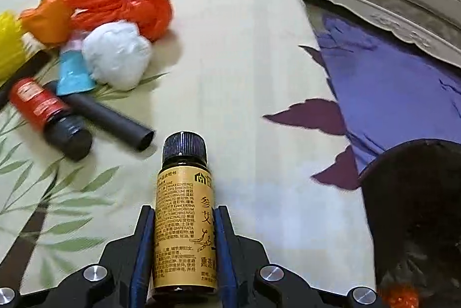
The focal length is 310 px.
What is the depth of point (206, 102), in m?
0.174
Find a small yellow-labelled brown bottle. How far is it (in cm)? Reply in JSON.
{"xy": [185, 218], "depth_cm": 10.6}
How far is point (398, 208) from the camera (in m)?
0.256
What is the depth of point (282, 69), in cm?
19.0
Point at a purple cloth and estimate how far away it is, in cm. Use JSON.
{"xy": [397, 74], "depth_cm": 109.2}
